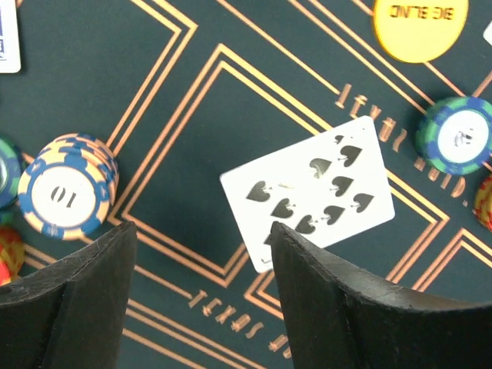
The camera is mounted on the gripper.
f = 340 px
**Question:** Tell me the width of the card located at <314, 187> in the real world. (in cm) Tell me briefly.
**Answer:** 8.9 cm, roughly.

**Question:** Tell me the distance from the viewpoint to the yellow disc located at <418, 24>. (in cm) Tell me briefly.
**Answer:** Roughly 16.6 cm.

**Question:** How far is the yellow disc located at <418, 24> to the card located at <314, 187>, in cm? Tell me briefly.
**Answer:** 9.6 cm or so.

